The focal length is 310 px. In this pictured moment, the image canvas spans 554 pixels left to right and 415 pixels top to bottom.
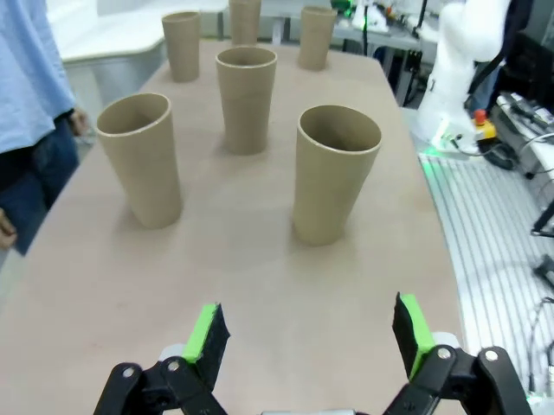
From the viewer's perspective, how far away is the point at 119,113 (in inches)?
12.92

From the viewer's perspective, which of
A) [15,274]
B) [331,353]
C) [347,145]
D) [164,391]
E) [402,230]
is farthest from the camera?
[15,274]

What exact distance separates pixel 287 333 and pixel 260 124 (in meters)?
0.308

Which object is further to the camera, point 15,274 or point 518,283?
point 15,274

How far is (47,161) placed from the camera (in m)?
0.571

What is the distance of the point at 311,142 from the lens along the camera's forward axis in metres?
0.276

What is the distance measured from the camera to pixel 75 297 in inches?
12.69

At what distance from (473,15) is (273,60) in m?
0.511

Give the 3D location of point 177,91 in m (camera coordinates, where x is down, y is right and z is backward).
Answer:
(-0.277, -0.230, -0.651)

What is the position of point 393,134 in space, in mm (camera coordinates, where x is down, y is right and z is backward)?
(-157, 229, -584)

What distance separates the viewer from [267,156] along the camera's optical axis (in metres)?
0.511

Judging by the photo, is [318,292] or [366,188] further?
[366,188]

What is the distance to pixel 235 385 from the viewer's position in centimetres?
28.0

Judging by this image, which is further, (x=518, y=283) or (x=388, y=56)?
(x=388, y=56)

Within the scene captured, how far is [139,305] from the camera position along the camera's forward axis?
328mm

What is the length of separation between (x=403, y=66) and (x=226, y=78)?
182.1 cm

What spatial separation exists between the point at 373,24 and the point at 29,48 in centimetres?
179.2

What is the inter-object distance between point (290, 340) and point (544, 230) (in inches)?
22.53

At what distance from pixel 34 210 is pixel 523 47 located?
3096 millimetres

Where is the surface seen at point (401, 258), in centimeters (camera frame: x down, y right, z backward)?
(5.9, 16.3, -39.3)

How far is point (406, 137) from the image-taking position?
1.908 feet

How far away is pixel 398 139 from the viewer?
0.574 metres

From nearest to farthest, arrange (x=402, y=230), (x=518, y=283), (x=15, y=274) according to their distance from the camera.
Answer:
(x=402, y=230), (x=518, y=283), (x=15, y=274)
